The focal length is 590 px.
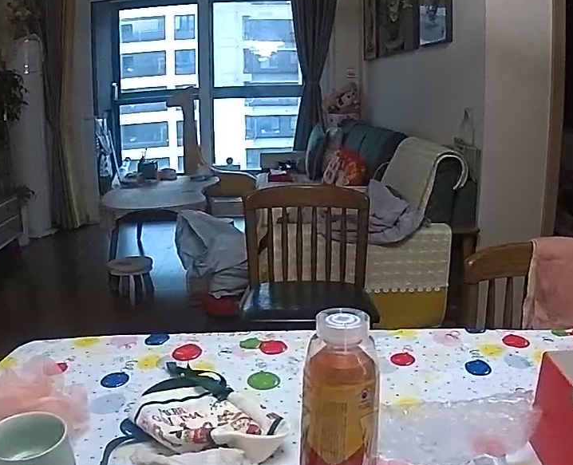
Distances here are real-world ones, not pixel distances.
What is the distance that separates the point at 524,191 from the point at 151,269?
208.3 centimetres

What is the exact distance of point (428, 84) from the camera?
298.6 centimetres

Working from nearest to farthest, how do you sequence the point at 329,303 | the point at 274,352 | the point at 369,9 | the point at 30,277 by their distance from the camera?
the point at 274,352, the point at 329,303, the point at 30,277, the point at 369,9

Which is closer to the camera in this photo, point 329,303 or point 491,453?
point 491,453

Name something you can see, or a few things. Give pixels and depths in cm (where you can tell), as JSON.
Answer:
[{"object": "amber drink bottle", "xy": [339, 415], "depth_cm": 46.5}, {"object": "green mug", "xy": [28, 451]}, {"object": "pink mesh puff", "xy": [32, 395]}]

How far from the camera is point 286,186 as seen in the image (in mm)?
2128

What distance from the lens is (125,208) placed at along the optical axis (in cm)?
353.3

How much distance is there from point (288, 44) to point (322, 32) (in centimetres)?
32.9

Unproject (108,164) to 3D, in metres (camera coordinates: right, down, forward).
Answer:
(-1.556, -0.632, 5.088)

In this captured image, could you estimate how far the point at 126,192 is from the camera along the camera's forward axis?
391.5cm

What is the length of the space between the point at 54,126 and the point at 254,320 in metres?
3.624

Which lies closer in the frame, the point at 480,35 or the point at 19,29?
the point at 480,35

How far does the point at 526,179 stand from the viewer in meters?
2.323

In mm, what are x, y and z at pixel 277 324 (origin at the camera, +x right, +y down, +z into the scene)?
(-29, 285, 1847)

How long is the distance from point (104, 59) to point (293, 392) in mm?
4876

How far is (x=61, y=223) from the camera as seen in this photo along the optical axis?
15.889ft

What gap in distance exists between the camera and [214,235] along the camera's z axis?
284.3cm

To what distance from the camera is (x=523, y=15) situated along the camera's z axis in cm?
216.9
